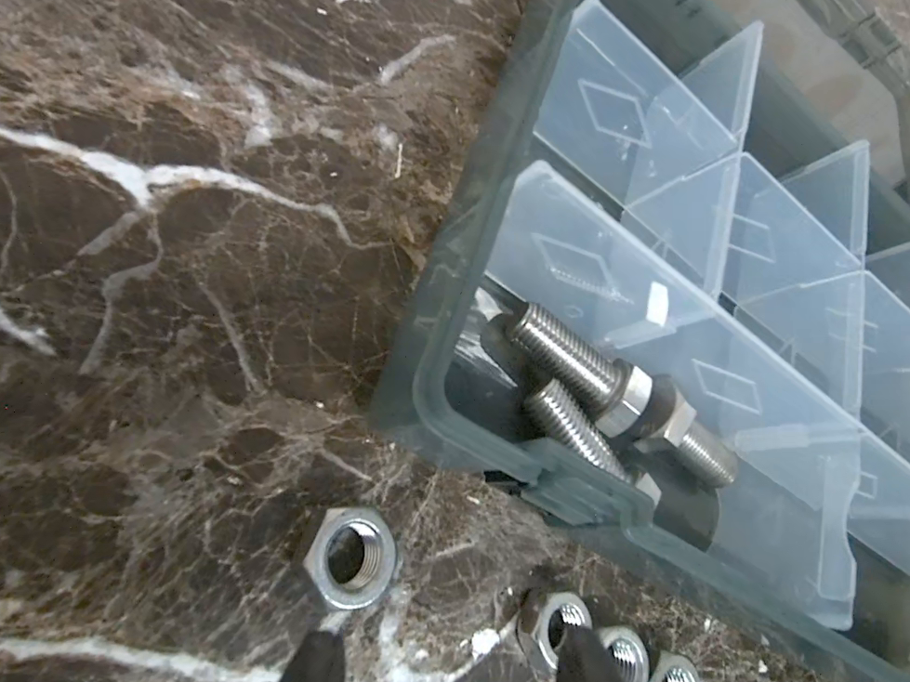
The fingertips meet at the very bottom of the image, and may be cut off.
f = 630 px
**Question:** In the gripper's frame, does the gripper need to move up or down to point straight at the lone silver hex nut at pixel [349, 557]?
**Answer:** down

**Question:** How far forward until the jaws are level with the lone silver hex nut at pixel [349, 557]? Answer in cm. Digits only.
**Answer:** 6.6

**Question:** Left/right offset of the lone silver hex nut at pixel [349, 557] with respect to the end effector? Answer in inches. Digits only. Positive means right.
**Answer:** -1.0

